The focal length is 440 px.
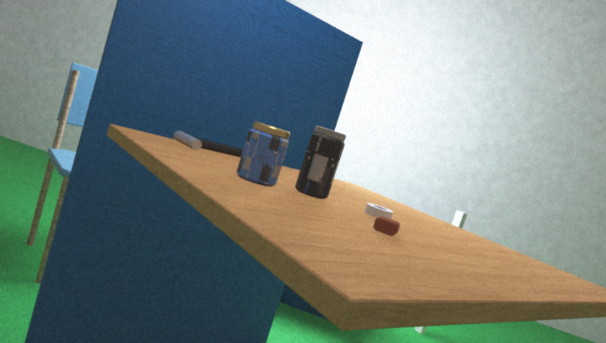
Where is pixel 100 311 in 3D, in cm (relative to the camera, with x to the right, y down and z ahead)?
(-63.1, 43.5, 138.5)

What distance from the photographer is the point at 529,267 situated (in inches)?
35.67

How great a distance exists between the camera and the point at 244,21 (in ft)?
4.638

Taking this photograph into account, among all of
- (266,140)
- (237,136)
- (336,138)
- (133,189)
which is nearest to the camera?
(266,140)

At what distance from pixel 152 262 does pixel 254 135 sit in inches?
31.42

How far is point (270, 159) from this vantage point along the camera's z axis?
2.800 ft

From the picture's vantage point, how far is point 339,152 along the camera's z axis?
0.924m

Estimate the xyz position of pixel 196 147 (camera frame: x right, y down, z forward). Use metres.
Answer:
(-0.260, -0.059, 1.087)

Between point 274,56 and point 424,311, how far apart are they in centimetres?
120.3

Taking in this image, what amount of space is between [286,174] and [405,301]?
79.4cm

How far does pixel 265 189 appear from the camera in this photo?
83.4 centimetres

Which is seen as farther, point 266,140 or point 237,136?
point 237,136

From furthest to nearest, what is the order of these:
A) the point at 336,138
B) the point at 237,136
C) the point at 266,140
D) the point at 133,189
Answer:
the point at 237,136 → the point at 133,189 → the point at 336,138 → the point at 266,140

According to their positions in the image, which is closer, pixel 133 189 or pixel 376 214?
pixel 376 214

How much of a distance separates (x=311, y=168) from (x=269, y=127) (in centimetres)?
13.3

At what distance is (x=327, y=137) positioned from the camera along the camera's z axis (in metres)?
0.911

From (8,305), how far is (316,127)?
130.9 centimetres

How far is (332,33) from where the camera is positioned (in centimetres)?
162.2

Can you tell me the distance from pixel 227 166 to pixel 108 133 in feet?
1.035

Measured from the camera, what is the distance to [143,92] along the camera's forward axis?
1292 mm

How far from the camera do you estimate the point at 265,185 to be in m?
0.866

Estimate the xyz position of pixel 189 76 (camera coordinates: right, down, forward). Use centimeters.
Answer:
(-34.8, -28.9, 135.6)
